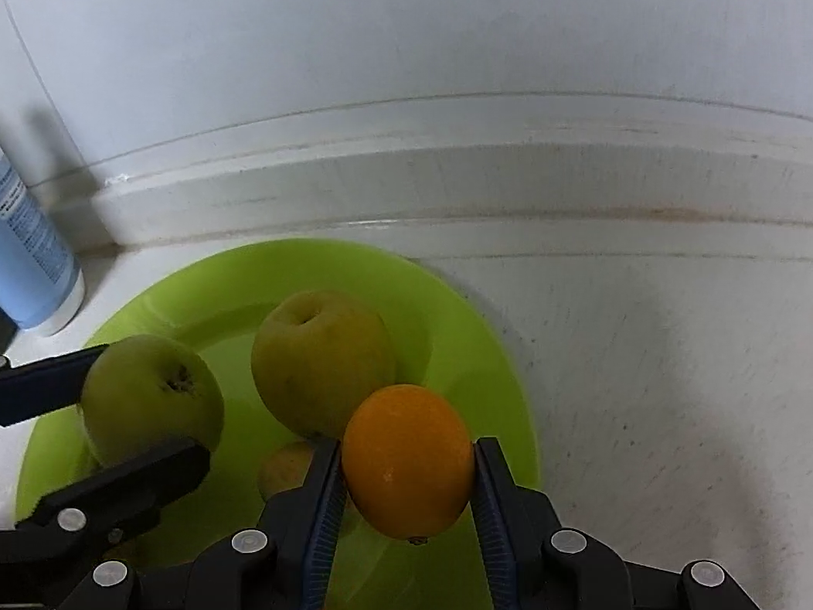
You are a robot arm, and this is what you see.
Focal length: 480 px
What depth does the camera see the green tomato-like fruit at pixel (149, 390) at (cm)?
Around 13.1 cm
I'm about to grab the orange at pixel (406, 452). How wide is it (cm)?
Around 3.0 cm
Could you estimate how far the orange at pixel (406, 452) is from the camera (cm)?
Around 10.1 cm
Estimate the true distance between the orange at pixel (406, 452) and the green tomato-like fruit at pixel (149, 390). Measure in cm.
Around 8.5 cm
